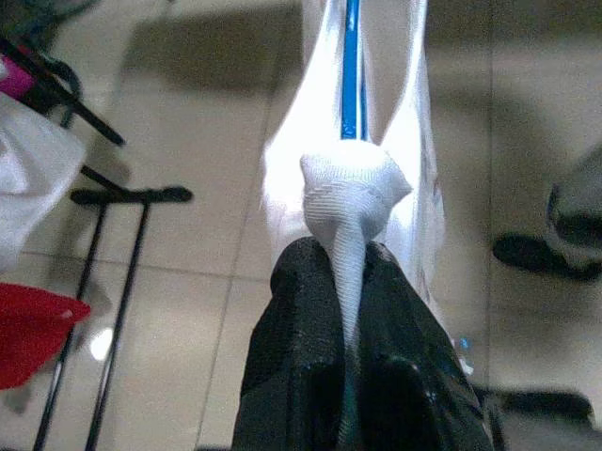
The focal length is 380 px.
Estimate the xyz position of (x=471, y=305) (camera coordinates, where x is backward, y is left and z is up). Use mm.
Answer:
(-761, -334, -158)

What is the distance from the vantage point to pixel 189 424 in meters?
0.819

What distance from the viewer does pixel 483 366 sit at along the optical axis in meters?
0.722

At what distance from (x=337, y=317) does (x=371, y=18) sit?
4.96 inches

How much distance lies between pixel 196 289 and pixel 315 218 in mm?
899

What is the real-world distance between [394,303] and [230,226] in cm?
90.2

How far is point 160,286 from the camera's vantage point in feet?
3.117

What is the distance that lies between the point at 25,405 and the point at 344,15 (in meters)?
1.184

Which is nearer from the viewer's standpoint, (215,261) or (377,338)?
(377,338)

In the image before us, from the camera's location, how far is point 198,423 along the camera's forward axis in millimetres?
816

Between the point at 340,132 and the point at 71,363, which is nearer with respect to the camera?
the point at 340,132

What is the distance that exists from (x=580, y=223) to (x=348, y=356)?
477 mm

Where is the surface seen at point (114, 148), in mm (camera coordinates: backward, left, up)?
(-1132, 567, 233)

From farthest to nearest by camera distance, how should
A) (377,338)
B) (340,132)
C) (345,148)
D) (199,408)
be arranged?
1. (199,408)
2. (340,132)
3. (345,148)
4. (377,338)

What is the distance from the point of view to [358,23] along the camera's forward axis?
140 mm

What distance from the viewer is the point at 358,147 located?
8.0cm

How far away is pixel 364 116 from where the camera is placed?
0.118 m

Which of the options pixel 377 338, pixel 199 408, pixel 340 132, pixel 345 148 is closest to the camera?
pixel 377 338

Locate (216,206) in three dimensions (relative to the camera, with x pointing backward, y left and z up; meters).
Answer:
(-0.973, 0.224, 0.053)

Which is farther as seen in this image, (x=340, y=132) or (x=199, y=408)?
(x=199, y=408)

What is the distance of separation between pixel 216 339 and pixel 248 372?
2.814 ft

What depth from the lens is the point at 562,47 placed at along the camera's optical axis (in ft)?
2.976

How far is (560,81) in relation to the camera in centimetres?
88.6
